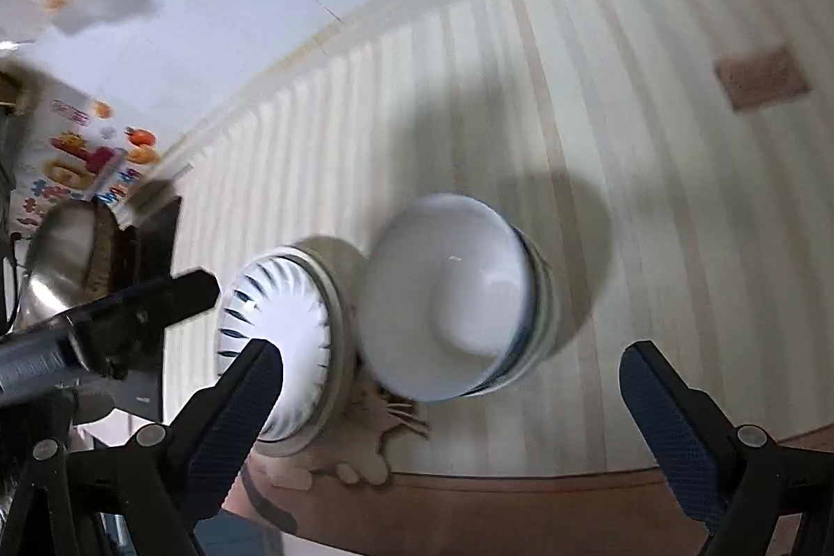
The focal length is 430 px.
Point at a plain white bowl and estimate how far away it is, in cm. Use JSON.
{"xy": [446, 301], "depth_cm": 28.9}
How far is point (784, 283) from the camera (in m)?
0.22
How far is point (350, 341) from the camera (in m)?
0.35
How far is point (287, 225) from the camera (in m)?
0.48
